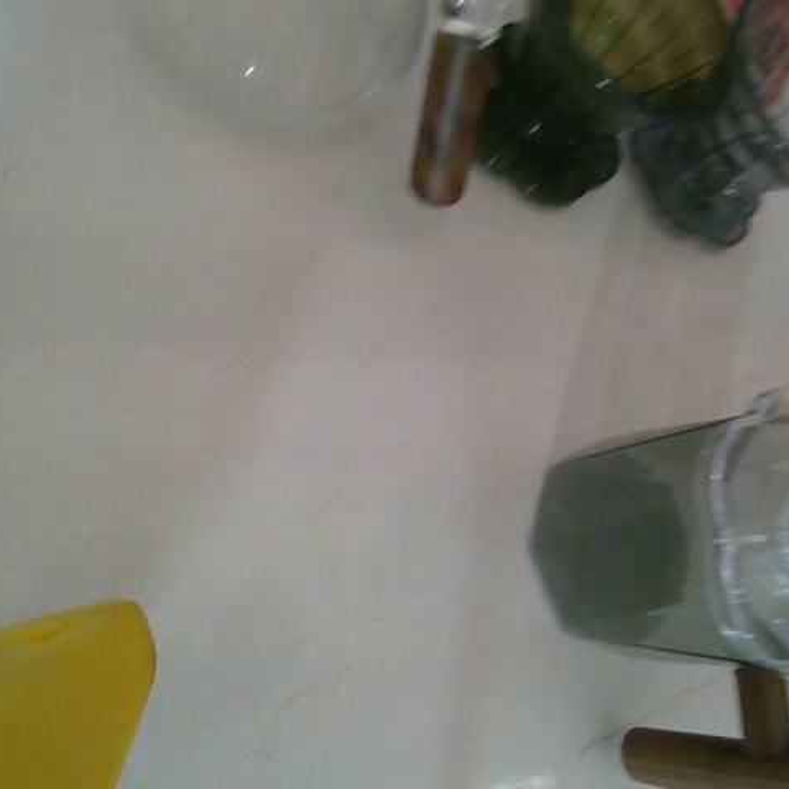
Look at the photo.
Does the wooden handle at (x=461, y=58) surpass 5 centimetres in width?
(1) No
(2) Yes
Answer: (1) No
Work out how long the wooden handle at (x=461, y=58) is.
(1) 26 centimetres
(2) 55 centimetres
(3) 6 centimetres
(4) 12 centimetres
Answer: (3) 6 centimetres
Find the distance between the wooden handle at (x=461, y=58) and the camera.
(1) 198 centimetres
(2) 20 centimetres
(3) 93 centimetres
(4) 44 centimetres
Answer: (2) 20 centimetres
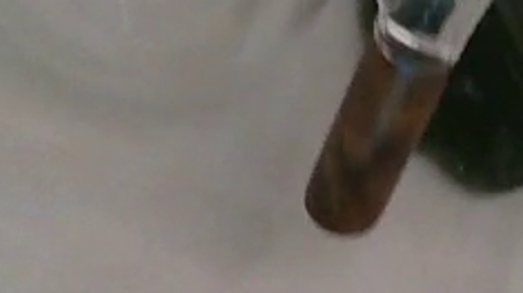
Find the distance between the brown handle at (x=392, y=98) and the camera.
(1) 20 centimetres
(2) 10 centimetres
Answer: (1) 20 centimetres
